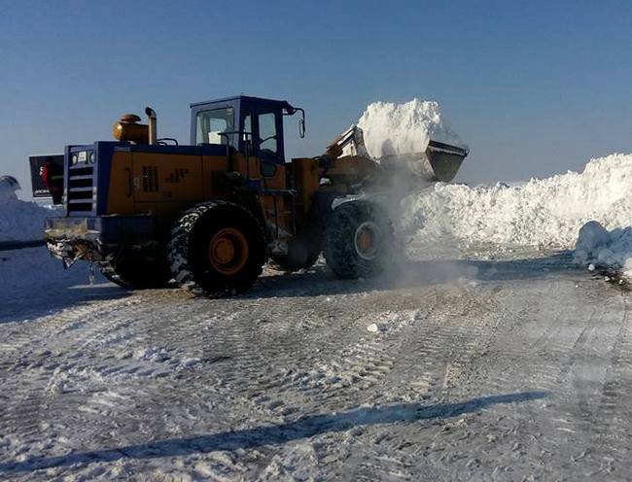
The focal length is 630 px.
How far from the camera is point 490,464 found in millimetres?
3404

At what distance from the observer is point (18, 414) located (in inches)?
168

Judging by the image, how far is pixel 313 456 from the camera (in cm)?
352

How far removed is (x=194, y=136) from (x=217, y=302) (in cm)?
333

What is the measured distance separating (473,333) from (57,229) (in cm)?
576

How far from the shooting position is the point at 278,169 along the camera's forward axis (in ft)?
32.7

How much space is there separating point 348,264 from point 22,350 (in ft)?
16.9

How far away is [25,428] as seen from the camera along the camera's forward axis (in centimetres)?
404

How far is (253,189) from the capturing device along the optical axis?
9.39m

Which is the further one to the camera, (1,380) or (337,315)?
(337,315)

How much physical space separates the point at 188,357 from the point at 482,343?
273cm

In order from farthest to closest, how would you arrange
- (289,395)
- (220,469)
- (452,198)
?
(452,198)
(289,395)
(220,469)

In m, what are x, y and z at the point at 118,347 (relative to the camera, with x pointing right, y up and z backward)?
(-1.88, -1.01, -5.95)

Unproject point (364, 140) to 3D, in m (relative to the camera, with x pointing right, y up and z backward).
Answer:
(0.91, 1.90, -11.84)

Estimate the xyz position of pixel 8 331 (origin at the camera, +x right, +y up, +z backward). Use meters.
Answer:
(-3.34, -0.99, -6.80)

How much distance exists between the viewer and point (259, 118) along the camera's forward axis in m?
9.71

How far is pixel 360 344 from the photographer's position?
19.5 feet

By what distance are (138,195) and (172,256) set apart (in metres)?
1.08

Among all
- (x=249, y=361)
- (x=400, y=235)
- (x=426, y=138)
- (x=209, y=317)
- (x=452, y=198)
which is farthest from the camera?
(x=452, y=198)

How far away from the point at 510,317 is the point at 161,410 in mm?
4242

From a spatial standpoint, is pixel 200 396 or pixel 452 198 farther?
pixel 452 198

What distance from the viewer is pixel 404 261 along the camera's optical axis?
1176 cm
